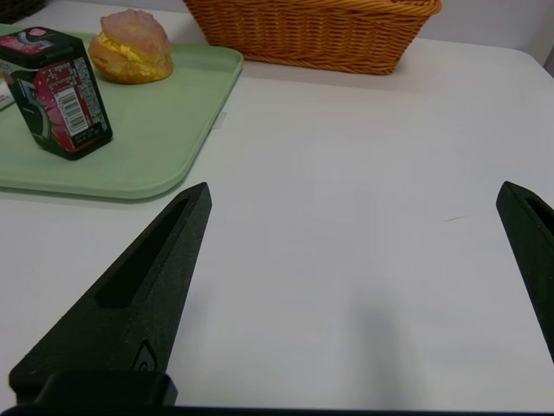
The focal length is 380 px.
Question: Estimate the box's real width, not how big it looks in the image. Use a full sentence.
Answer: Edge to edge, the box spans 5.7 centimeters.

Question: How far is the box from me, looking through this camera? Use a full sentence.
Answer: By my estimate, the box is 24.2 centimeters from the camera.

